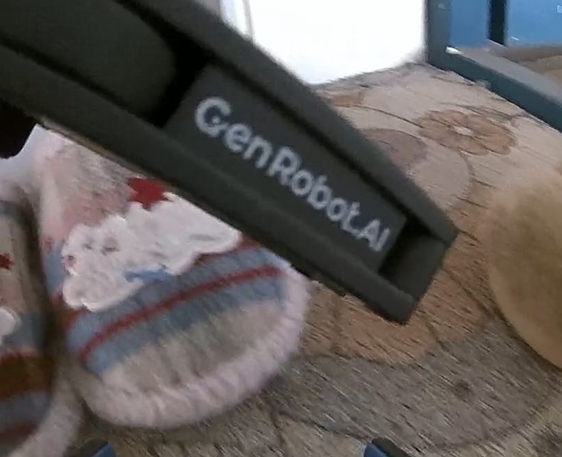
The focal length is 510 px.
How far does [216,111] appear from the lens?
0.196 feet

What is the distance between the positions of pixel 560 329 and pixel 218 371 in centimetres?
15.1

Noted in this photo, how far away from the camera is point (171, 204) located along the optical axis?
24.5 centimetres

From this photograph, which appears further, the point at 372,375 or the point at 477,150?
the point at 477,150

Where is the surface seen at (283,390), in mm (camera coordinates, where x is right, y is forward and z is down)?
(1, 234, 76)

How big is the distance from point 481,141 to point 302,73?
0.194 metres

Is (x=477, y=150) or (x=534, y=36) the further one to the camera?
(x=534, y=36)

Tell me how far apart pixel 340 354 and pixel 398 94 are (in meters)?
0.319

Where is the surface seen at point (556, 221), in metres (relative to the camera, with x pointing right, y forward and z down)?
(0.122, 0.206, -0.008)

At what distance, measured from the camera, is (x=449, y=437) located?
0.206 metres

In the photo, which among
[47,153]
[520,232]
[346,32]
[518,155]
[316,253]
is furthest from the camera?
[346,32]

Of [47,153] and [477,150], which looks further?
[477,150]

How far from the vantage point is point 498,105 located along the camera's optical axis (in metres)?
0.461

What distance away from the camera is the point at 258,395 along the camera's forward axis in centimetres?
23.3

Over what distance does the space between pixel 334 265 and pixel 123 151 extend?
0.105ft

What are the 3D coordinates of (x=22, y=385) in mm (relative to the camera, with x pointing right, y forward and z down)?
(-112, 196, 65)

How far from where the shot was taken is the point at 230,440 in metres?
0.215

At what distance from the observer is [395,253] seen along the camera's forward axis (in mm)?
74

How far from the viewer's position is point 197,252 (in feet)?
0.764

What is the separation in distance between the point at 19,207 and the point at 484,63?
0.459m

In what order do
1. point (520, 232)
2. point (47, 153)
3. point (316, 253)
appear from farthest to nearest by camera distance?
point (47, 153), point (520, 232), point (316, 253)

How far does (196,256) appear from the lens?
0.757 feet

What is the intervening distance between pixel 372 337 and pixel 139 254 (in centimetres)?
12.2
